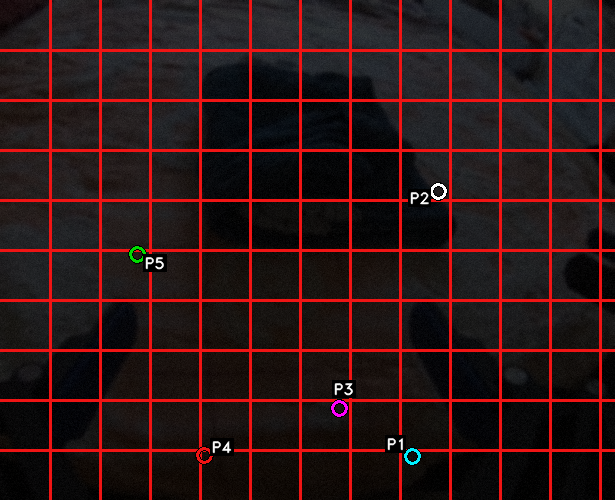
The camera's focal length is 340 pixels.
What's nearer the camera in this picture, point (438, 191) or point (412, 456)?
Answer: Point (412, 456)
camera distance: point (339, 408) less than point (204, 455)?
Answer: No
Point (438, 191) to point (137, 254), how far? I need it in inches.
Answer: About 10.0 inches
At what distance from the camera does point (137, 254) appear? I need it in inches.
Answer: About 7.0 inches
